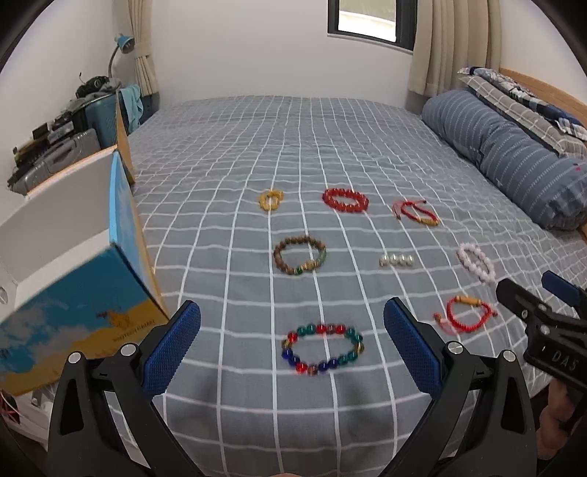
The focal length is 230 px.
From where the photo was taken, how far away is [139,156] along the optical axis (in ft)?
1.83

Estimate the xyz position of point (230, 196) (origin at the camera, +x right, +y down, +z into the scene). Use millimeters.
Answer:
(-103, -75, 359)

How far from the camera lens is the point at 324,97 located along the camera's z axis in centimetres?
100.6

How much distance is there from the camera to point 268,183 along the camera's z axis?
39.8 centimetres

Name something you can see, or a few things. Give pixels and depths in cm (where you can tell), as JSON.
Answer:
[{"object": "multicoloured glass-bead bracelet", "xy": [322, 348]}, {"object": "grey checked bed", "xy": [331, 153], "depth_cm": 55.1}]

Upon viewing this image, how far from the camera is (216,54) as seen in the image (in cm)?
82.7

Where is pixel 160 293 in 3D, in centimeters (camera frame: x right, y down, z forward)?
(-14.4, 5.7, 21.1)

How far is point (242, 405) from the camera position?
14.2cm

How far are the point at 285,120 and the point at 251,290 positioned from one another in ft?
2.52

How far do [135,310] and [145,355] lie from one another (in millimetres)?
120

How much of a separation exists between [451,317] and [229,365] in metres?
0.23

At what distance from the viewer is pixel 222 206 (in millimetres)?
333

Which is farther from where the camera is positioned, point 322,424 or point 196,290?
point 196,290

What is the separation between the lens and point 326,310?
0.705ft

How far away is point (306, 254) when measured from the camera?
268 millimetres

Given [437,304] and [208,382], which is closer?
[208,382]

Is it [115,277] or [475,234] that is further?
[475,234]

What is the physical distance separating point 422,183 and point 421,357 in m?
0.49
